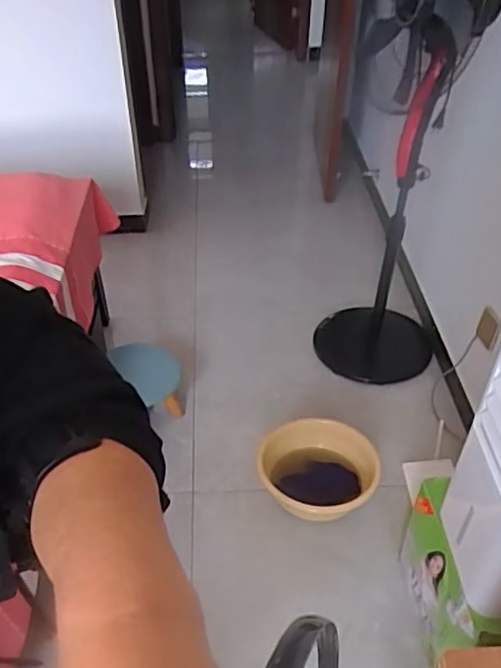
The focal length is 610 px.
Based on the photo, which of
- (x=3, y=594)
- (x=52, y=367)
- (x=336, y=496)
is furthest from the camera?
(x=336, y=496)

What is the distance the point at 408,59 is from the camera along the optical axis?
4.957 feet

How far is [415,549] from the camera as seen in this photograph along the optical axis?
4.187ft

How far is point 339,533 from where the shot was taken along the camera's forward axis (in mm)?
1480

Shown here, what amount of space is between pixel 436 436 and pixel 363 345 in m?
0.481

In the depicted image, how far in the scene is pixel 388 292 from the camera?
2.124 metres

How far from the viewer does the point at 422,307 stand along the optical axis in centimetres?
208.5

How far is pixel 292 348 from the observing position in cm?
205.7

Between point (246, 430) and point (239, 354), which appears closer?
point (246, 430)

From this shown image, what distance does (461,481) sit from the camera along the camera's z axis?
1352 mm

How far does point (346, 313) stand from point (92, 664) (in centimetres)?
201.6

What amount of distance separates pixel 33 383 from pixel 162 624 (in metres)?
0.126

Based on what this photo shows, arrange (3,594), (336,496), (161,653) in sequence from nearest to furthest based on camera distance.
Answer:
(161,653) < (3,594) < (336,496)

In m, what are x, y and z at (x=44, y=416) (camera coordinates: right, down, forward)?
(-0.088, 0.036, 0.254)

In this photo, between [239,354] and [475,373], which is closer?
[475,373]

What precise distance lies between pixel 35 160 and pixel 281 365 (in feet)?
4.415

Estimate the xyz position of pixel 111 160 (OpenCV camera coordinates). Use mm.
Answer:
(-542, -653, 2447)

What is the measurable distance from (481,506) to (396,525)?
0.788 feet

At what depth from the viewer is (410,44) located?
4.819 ft

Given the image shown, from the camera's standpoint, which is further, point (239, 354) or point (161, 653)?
point (239, 354)

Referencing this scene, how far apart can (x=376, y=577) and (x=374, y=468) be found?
0.939ft

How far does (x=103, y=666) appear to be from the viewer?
168 mm

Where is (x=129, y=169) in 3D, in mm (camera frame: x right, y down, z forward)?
(-472, -616, 2447)
